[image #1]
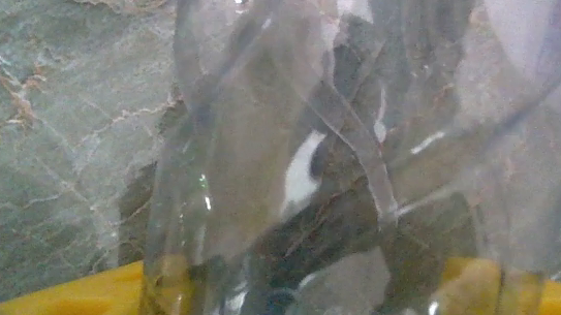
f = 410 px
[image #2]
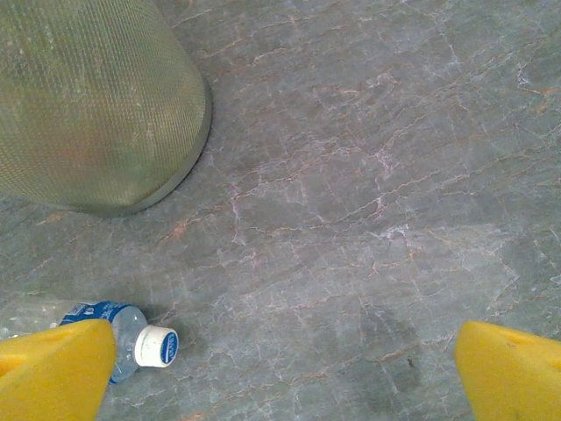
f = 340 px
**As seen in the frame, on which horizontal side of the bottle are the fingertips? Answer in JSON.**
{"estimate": "right"}

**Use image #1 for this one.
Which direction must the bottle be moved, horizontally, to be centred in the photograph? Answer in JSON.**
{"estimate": "left"}

